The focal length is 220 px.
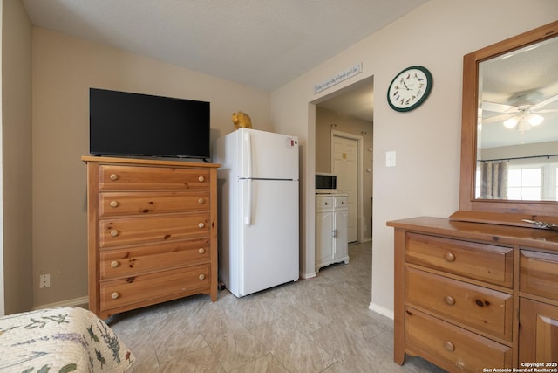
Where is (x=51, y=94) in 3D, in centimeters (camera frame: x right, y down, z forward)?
(-198, -80, 194)

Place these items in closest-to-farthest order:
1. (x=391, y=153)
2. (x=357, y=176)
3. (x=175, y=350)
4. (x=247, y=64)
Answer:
1. (x=175, y=350)
2. (x=391, y=153)
3. (x=247, y=64)
4. (x=357, y=176)

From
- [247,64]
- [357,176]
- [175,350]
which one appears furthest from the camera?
[357,176]

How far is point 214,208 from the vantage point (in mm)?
2092

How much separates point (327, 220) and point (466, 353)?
6.44ft

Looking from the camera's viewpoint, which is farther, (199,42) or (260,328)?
(199,42)

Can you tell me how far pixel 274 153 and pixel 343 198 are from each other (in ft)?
4.67

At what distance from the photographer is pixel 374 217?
1.94 metres

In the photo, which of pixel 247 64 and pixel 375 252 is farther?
pixel 247 64

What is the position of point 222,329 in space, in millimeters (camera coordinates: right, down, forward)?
(-424, 1077, 1680)

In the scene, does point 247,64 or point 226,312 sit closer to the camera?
point 226,312

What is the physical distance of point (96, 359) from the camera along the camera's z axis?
736 mm

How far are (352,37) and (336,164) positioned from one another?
7.41ft

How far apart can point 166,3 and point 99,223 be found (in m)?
1.69

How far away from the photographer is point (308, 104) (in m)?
2.62

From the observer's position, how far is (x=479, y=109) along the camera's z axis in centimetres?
138

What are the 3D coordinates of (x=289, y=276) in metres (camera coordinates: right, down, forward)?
(0.11, 0.99, 2.45)

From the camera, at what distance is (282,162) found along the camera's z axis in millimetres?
2369

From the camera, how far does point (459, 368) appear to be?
1.09 m

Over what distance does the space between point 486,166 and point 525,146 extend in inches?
7.8

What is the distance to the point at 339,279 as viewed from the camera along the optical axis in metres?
2.60

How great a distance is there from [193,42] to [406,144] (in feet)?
6.90

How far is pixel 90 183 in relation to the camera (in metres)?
1.62
